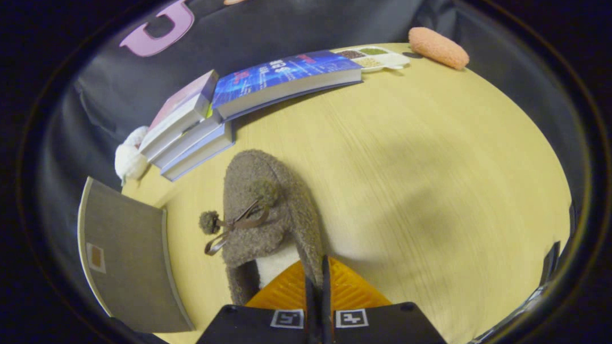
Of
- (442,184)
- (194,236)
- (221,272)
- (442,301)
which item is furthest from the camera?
(194,236)

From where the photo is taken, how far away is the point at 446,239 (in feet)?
0.473

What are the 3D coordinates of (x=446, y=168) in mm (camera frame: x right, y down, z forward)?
(176, -11, 187)

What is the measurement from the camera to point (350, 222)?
187mm

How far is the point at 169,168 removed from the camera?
289mm

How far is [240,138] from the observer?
31.0 centimetres

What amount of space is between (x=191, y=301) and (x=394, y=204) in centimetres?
34.6

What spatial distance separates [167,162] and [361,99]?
0.374m

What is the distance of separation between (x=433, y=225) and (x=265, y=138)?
0.898 feet

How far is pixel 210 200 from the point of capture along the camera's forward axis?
0.263m

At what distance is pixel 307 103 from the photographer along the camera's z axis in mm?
310

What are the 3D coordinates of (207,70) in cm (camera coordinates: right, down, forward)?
(-33.4, -40.2, 47.0)

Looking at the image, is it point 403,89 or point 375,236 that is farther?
point 403,89

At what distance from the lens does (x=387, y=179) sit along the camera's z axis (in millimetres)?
203

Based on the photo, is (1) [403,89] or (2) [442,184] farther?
(1) [403,89]

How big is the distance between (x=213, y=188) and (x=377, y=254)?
0.838 ft

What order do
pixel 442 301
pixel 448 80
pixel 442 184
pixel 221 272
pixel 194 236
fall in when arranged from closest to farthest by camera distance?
pixel 442 301, pixel 442 184, pixel 221 272, pixel 194 236, pixel 448 80

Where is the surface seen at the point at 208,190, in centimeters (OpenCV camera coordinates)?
(-15.9, 3.0, 27.4)

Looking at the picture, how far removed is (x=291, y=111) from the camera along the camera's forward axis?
1.014ft

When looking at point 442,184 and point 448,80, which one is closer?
point 442,184

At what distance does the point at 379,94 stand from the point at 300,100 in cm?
14.1

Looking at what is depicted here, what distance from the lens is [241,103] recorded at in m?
0.279

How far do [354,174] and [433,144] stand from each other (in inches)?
4.89
